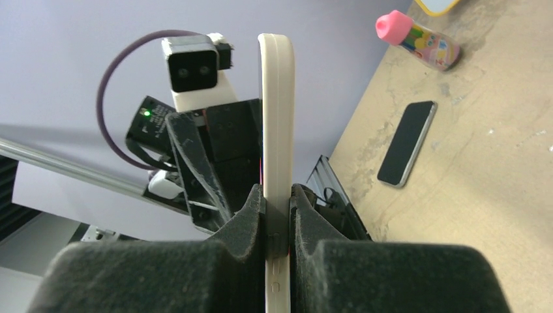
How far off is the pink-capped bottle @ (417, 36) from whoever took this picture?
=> I'd estimate 0.405 m.
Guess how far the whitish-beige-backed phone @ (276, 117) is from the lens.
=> 0.099 m.
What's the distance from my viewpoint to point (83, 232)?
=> Close to 1.104 m.
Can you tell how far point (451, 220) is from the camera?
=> Roughly 0.336 m.
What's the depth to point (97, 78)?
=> Roughly 0.694 m from the viewpoint.
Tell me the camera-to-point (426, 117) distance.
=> Roughly 0.433 m from the viewpoint.
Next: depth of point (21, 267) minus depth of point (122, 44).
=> About 1.801 m further away.
